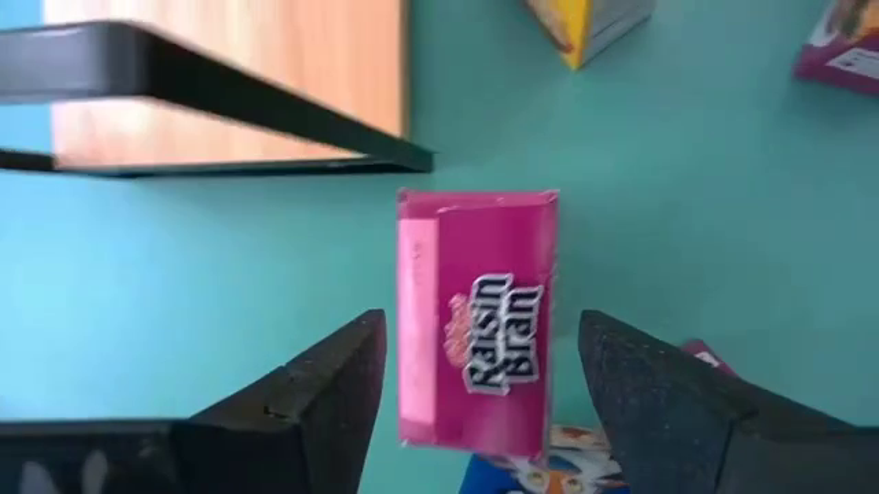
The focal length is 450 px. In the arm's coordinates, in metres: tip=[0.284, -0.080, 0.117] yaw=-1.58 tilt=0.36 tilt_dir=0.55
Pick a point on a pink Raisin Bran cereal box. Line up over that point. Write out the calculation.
Pink Raisin Bran cereal box: at (478, 319)
Spot straight below the gripper: (485, 329)
Offset right in the image: about -0.002 m
Offset up in the image: about 0.003 m
Image right, in the arm's axes = (cos(yaw), sin(yaw)) = (cos(-1.58), sin(-1.58)) = (-0.009, -1.000)
Image up, in the arm's axes = (-sin(yaw), cos(yaw)) = (1.000, -0.009)
Move = offset right * image right + offset up * image up = -0.002 * (-0.009, -1.000) + 0.003 * (1.000, -0.009) = (0.003, 0.002) m
New position = tip + move = (0.284, -0.080) + (0.003, 0.002) = (0.287, -0.078) m
Length of the move = sqrt(0.003^2 + 0.002^2) = 0.004 m
Lined up before the move (within 0.02 m)? 0.004 < 0.02, so yes
